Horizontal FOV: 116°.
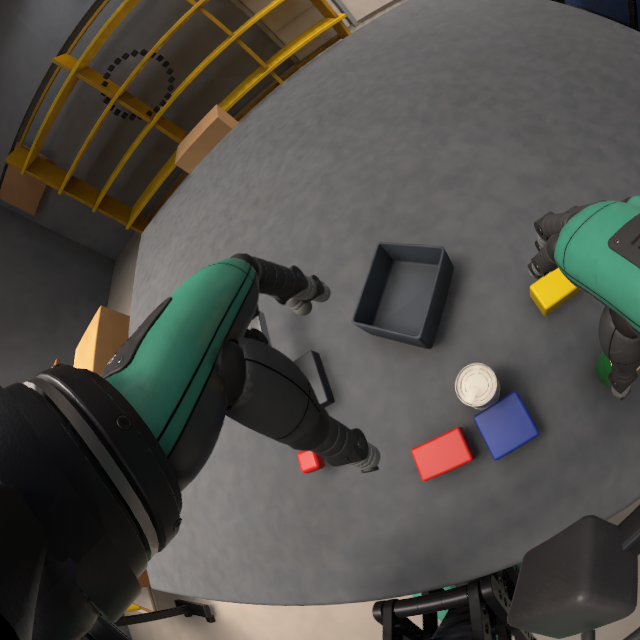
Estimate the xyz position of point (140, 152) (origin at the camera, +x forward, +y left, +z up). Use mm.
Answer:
(3828, 2746, 2563)

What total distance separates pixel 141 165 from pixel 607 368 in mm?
5486

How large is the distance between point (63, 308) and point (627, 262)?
18.240ft

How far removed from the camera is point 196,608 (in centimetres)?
142.5

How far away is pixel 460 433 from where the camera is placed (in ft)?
1.412

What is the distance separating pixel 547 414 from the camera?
0.388 meters

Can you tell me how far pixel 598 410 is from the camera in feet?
1.105

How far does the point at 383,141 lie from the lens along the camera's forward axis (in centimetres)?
78.7

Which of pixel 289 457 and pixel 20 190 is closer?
pixel 289 457

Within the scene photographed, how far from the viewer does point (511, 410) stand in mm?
395

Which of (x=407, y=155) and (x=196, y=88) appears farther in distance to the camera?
(x=196, y=88)

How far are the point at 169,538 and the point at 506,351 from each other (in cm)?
53.0

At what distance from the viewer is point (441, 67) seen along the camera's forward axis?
0.752 metres

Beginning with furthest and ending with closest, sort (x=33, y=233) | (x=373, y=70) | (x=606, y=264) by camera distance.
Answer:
(x=33, y=233) → (x=373, y=70) → (x=606, y=264)

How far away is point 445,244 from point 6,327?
16.602 ft

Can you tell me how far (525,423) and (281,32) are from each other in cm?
463.9

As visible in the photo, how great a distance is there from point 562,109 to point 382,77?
67.3cm

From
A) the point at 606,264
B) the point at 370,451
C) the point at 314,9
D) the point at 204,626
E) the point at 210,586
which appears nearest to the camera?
the point at 606,264

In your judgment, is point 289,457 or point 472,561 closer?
point 472,561

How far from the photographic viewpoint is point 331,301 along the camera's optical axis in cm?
71.5

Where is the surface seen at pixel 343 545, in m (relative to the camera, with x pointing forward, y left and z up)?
(0.504, -0.046, -0.437)

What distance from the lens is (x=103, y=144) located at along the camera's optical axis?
3455 mm

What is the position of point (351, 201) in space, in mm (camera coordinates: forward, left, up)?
(781, -82, 308)
